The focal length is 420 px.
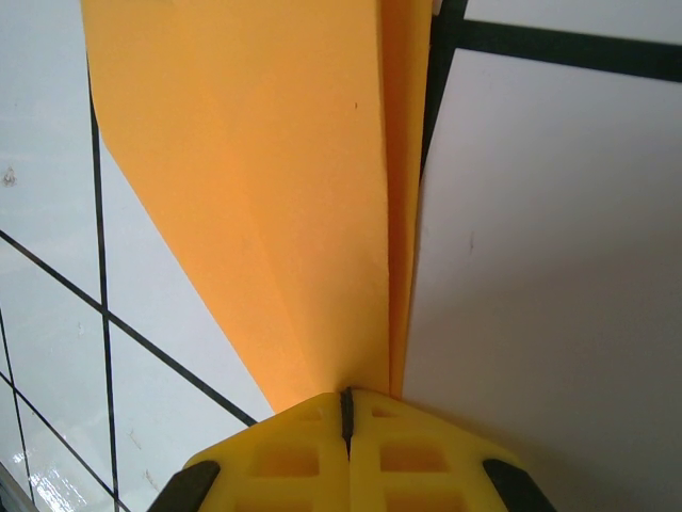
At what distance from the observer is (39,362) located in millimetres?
199

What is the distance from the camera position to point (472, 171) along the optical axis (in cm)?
6.6

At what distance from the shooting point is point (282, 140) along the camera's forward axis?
78 mm

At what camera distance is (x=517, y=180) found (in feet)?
0.206

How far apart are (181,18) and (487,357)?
0.090 m

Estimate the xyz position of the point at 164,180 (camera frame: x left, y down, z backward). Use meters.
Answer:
(0.044, -0.020, -0.106)

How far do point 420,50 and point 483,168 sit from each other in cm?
2.0

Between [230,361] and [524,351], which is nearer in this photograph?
[524,351]

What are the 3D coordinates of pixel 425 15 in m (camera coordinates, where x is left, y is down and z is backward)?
(-0.013, -0.037, -0.062)

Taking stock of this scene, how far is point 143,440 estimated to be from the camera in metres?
0.157

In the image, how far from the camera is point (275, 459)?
0.072 metres

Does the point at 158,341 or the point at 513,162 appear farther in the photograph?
the point at 158,341

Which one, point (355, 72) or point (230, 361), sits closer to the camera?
point (355, 72)

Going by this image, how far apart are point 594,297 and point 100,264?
142 mm

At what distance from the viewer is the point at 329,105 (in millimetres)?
71

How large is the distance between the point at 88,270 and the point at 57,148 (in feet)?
0.137

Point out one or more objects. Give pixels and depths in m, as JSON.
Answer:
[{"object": "orange paper", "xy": [268, 192], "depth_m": 0.085}]

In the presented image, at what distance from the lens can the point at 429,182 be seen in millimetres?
71
